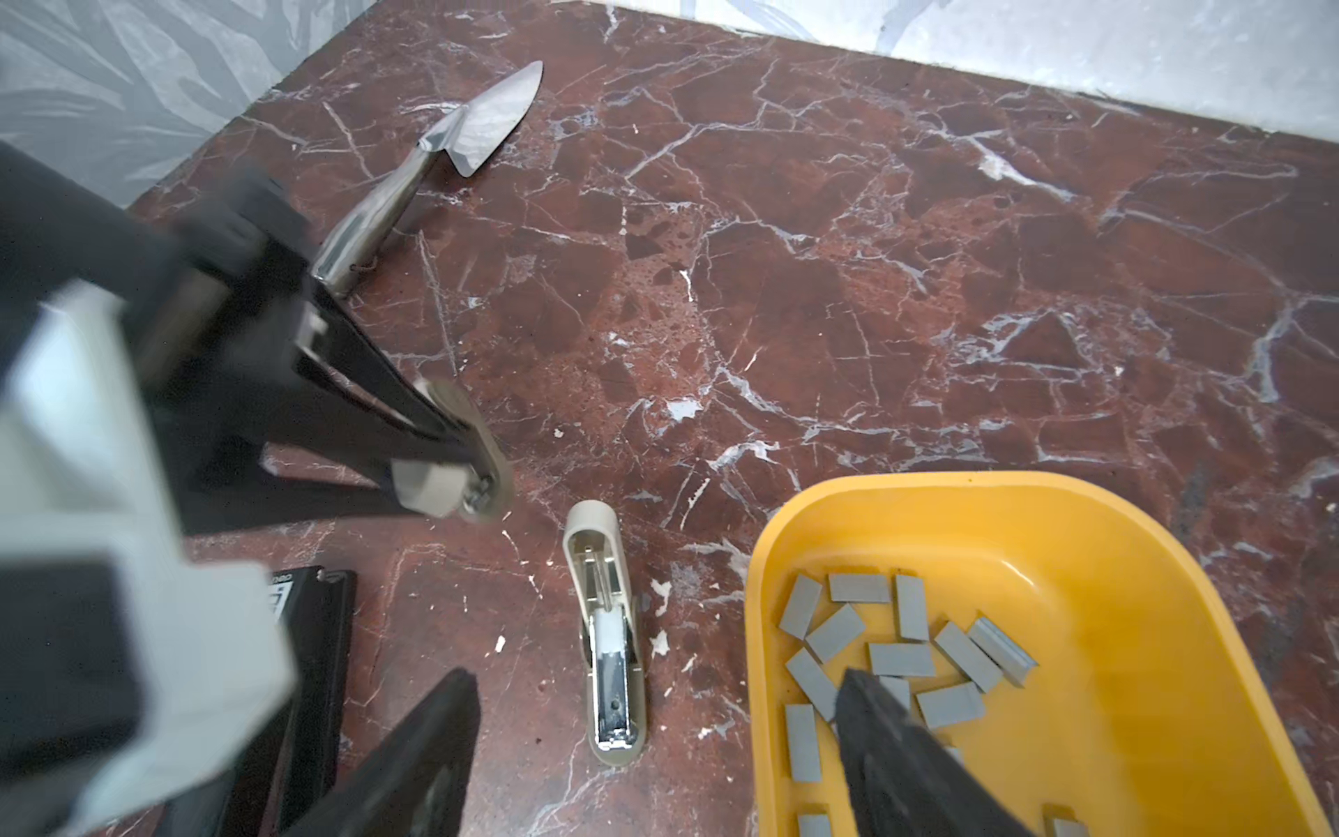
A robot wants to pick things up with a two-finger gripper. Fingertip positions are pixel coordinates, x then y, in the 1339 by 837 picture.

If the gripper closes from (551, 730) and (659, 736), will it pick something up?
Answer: No

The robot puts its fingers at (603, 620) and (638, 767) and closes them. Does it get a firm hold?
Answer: No

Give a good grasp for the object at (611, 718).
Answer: [[575, 620], [610, 492]]

